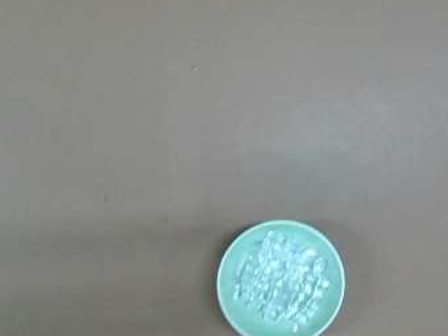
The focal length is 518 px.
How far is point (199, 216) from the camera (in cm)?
58.6
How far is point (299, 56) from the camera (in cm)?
58.3
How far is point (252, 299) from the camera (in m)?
0.57
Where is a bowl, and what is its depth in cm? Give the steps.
Location: (227, 280)
Endpoints: (216, 284), (344, 284)
Span in the image = 344 - 216 = 128 px
Actual span ≈ 13.7 cm
Depth = focal length * actual span / span in the image = 518 * 13.7 / 128 = 55.4 cm
